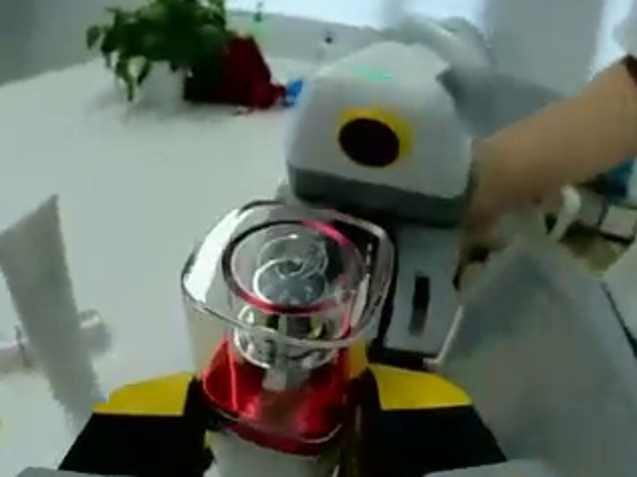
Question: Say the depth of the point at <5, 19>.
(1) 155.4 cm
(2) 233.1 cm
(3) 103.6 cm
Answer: 2

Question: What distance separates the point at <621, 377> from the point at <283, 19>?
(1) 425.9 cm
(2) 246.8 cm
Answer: 2

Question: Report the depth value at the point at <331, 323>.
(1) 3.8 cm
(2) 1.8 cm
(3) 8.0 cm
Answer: 3

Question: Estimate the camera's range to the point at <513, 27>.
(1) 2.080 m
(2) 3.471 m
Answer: 1

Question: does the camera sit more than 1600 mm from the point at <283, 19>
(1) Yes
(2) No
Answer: 1

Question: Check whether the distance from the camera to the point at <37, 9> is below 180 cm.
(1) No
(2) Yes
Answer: 1

